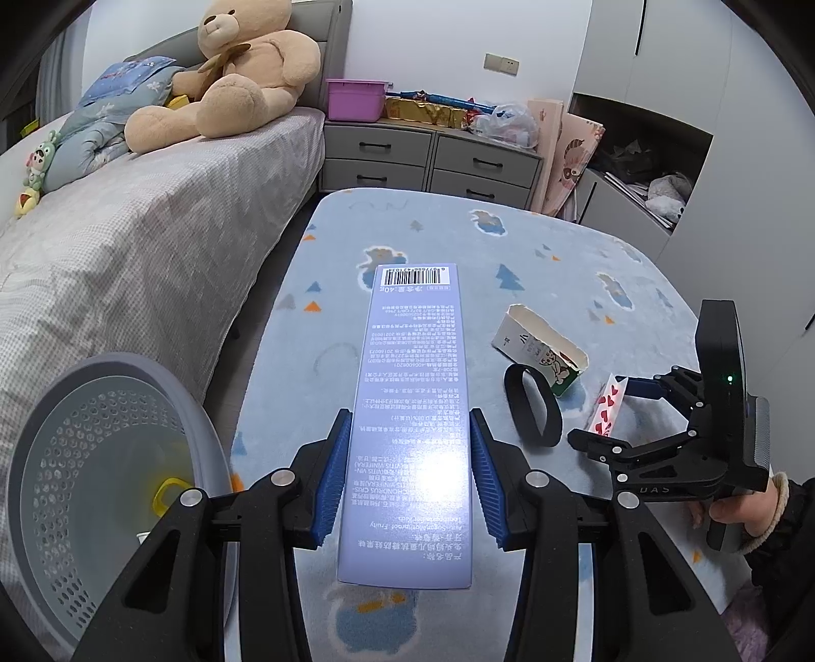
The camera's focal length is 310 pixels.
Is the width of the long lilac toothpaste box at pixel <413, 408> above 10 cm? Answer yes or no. No
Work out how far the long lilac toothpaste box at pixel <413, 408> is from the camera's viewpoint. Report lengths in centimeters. Somewhere near 11.4 cm.
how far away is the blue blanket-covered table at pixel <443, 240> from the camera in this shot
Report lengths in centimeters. 39.3 cm from the camera.
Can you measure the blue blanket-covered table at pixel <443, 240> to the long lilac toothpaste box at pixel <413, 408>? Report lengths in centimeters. approx 32.6 cm
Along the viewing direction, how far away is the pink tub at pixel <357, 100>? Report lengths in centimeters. I'd estimate 92.3 cm.
